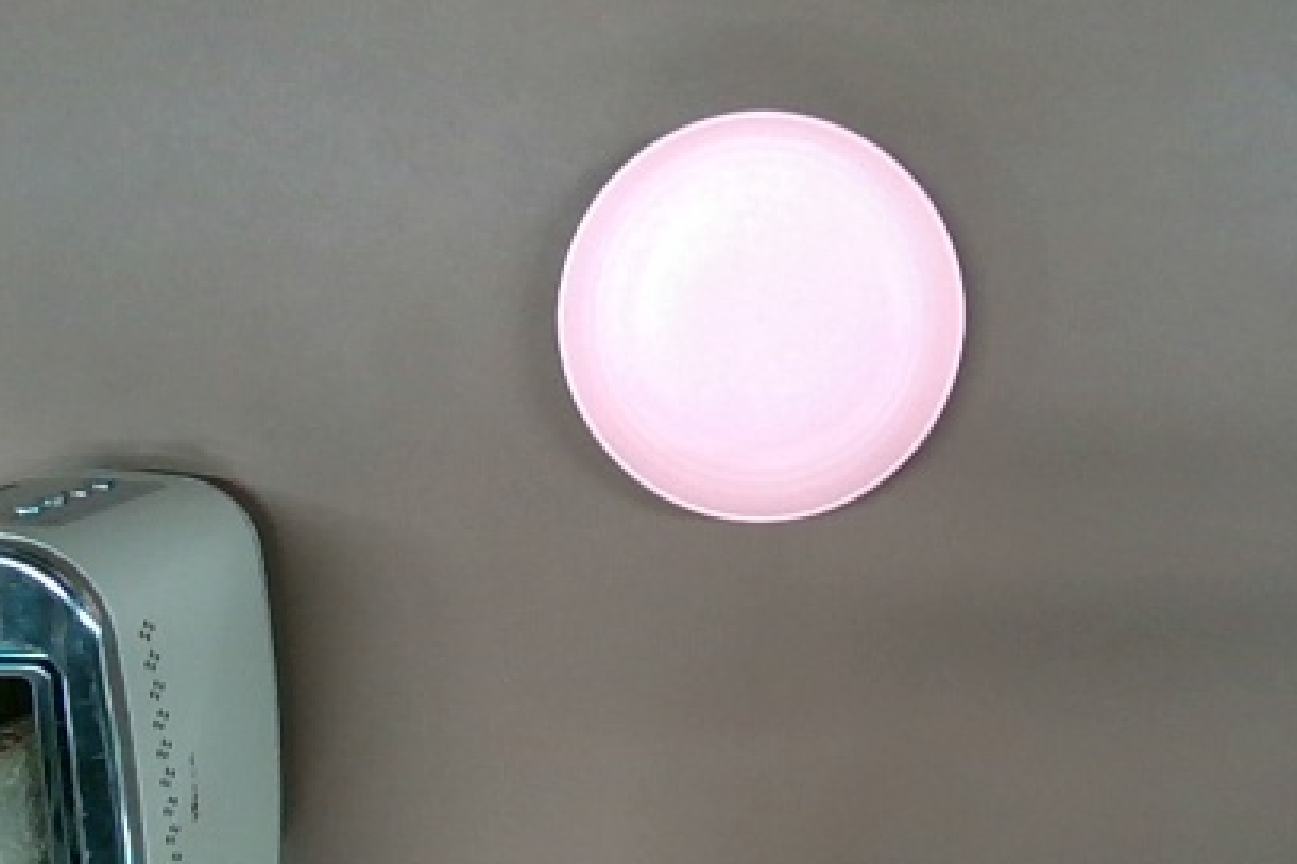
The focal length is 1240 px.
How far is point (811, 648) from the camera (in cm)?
66.2
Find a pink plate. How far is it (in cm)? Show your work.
Position in the image: (766, 317)
Endpoints: (559, 317), (967, 317)
Size in the image = 967 - 559 = 408 px
True size ≈ 20.1 cm
Distance = focal length * true size / size in the image = 1240 * 20.1 / 408 = 61.1 cm
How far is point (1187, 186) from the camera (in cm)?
61.3
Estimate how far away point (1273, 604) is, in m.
0.65
